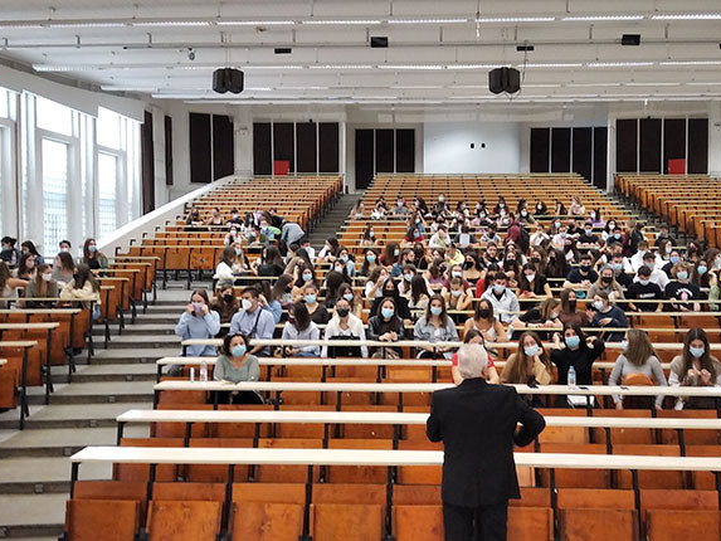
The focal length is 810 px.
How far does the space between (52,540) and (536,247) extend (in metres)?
9.01

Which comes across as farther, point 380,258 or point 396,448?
point 380,258

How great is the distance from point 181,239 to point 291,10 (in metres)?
5.10

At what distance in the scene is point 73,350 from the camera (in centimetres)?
918

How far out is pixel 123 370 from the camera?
9140 mm

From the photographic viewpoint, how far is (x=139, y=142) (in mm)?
24546

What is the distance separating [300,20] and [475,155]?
1841cm

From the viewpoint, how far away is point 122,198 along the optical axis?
23587 millimetres

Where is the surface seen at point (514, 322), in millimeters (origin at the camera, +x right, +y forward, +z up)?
(1564, 8219, -532)

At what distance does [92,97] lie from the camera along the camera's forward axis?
20894 mm

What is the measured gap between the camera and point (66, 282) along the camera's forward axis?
10.9 metres

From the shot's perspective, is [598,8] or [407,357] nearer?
[407,357]

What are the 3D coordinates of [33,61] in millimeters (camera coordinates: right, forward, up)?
(-7059, 17985, 4529)

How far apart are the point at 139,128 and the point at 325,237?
776cm

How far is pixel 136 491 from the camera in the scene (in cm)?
497

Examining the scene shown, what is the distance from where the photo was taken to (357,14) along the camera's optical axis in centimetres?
1341

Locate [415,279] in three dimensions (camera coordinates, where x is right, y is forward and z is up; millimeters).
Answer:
(639, 9347, -109)

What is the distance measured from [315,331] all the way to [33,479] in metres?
2.79

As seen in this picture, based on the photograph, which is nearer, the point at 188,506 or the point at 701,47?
the point at 188,506

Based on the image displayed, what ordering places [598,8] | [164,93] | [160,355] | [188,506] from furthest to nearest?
1. [164,93]
2. [598,8]
3. [160,355]
4. [188,506]

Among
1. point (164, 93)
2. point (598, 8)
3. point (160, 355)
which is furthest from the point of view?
point (164, 93)

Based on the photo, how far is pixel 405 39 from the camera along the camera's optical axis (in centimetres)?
1621

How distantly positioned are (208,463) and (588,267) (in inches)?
287
